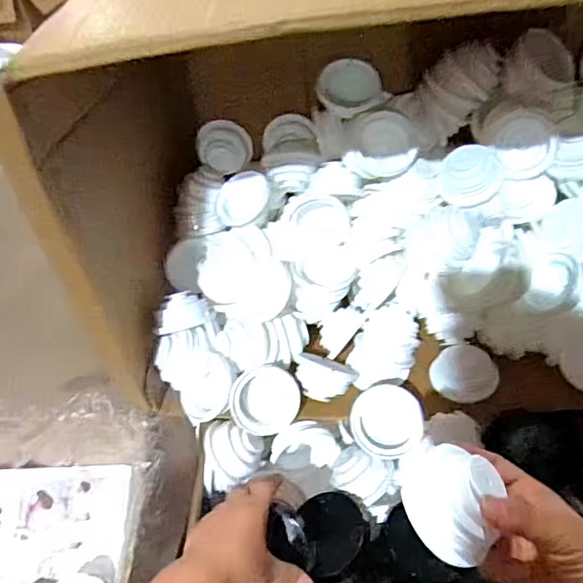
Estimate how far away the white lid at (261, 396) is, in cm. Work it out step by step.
Edges: (229, 401), (301, 401)
True size ≈ 9.0 cm
Size in pixels = 301 − 229 = 72 px
Focal length ≈ 490 px
Distance = focal length × true size ÷ size in pixels = 490 × 9.0 ÷ 72 = 61.2 cm
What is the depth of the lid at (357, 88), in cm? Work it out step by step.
Edges: (319, 101), (378, 71)
True size ≈ 8.8 cm
Size in pixels = √((378 − 319)² + (101 − 71)²) = 66 px
Distance = focal length × true size ÷ size in pixels = 490 × 8.8 ÷ 66 = 65.3 cm
